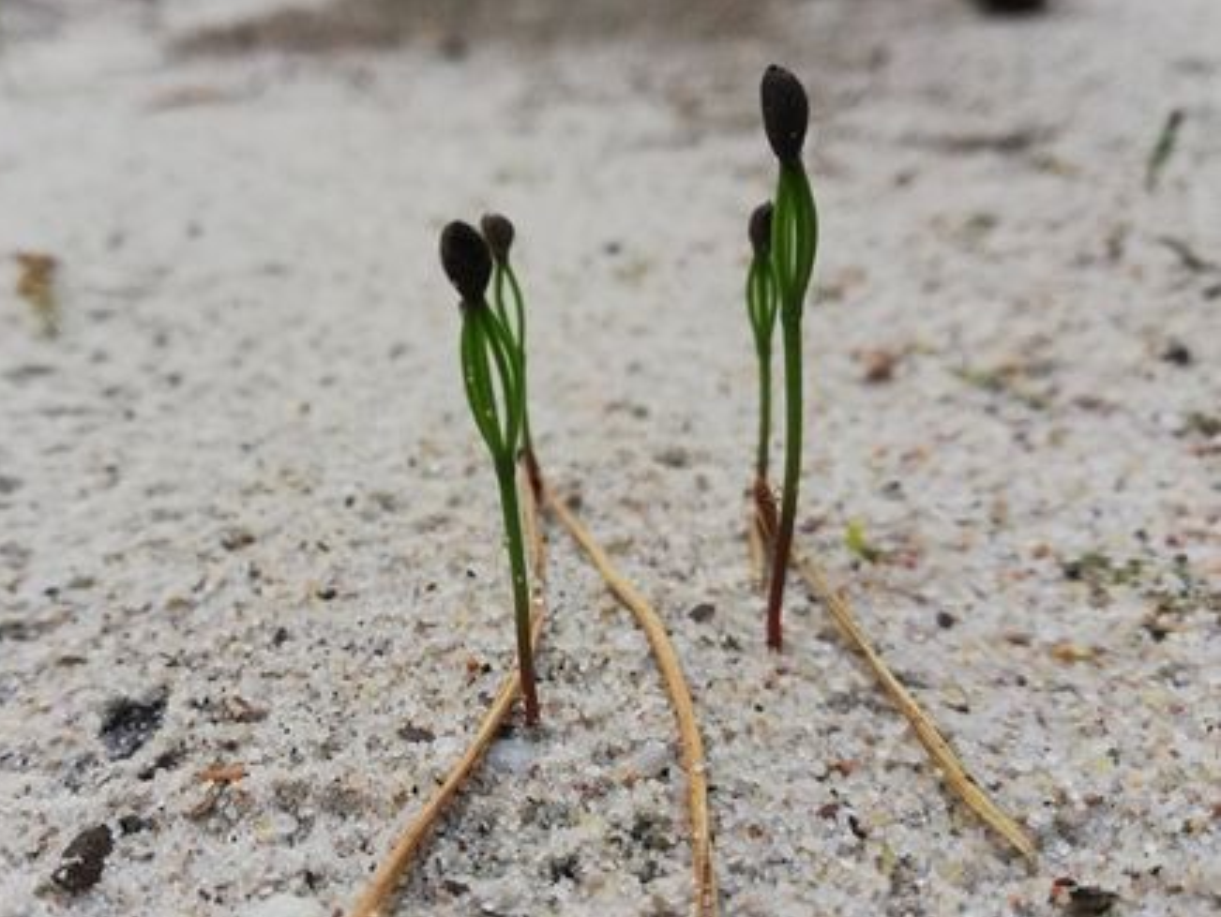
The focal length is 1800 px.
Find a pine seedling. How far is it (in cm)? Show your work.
Pixel: (791, 305)
Edges: (780, 648), (791, 74)
Apparent span = sqrt((791 - 780)**2 + (648 - 74)**2) = 574 px
Actual span ~ 3.8 cm
Distance from the camera = focal length * actual span / apparent span = 1800 * 3.8 / 574 = 11.9 cm
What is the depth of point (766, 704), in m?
0.136
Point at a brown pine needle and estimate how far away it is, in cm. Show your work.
Pixel: (915, 715)
Edges: (794, 547), (1033, 864)
Apparent span = sqrt((1033 - 794)**2 + (864 - 547)**2) = 397 px
Actual span ~ 2.8 cm
Distance from the camera = focal length * actual span / apparent span = 1800 * 2.8 / 397 = 12.7 cm
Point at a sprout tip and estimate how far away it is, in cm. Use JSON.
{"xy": [786, 113], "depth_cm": 11.5}
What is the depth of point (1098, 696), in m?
0.134
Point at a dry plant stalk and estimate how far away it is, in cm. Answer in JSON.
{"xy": [412, 834], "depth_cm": 12.4}
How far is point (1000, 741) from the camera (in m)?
0.131
